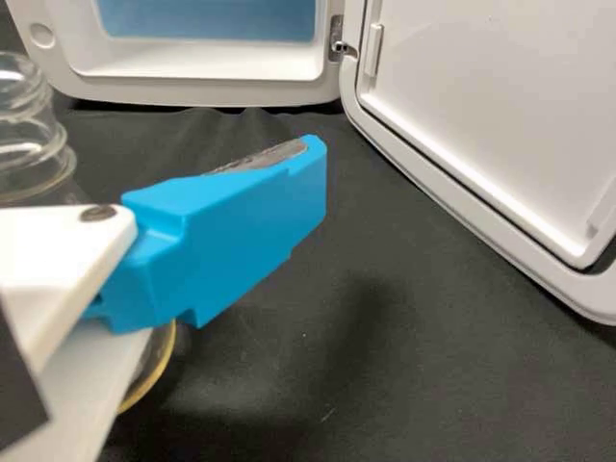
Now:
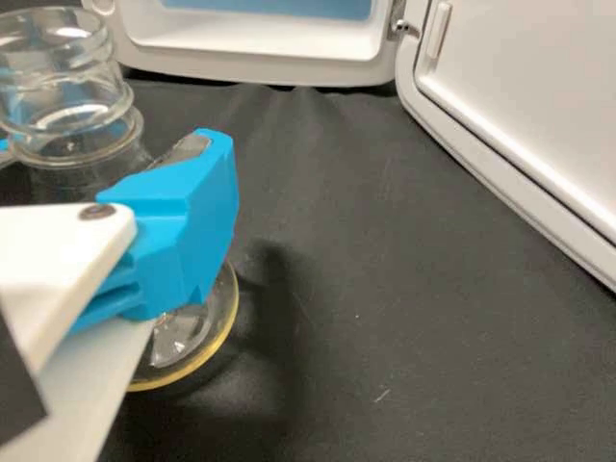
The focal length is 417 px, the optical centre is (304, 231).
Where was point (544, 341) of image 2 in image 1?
[484, 345]
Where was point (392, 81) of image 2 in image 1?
[338, 99]
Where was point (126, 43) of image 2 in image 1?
[70, 75]
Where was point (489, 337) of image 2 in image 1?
[432, 346]
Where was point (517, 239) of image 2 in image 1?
[459, 246]
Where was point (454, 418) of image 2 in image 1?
[398, 430]
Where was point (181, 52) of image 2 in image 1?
[128, 81]
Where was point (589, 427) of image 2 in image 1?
[529, 429]
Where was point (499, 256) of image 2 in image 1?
[441, 264]
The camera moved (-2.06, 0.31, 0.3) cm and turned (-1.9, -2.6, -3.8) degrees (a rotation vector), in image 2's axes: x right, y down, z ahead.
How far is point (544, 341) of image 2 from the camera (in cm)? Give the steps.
Match in image 1: (484, 345)
Lens distortion: small
With the camera's turn undone = (484, 345) rotated by (1.9, 2.6, 3.8) degrees = (497, 345)
Shift in x = 497 − 544 = -47 px
Pixels from centre = 497 − 304 = 193 px
Depth = (focal length × move right − pixels from centre × move ahead) ÷ shift = (417 × (-2.06) − 193 × 0.3) ÷ (-47) = (-859.02 − 57.9) ÷ (-47) = -916.92 ÷ (-47) = 19.5 cm
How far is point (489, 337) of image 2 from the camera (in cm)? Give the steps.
Match in image 1: (432, 346)
Lens distortion: small
With the camera's turn undone = (432, 346) rotated by (1.9, 2.6, 3.8) degrees = (444, 342)
Shift in x = 444 − 489 = -45 px
Pixels from centre = 444 − 304 = 140 px
Depth = (focal length × move right − pixels from centre × move ahead) ÷ shift = (417 × (-2.06) − 140 × 0.3) ÷ (-45) = (-859.02 − 42) ÷ (-45) = -901.02 ÷ (-45) = 20.0 cm
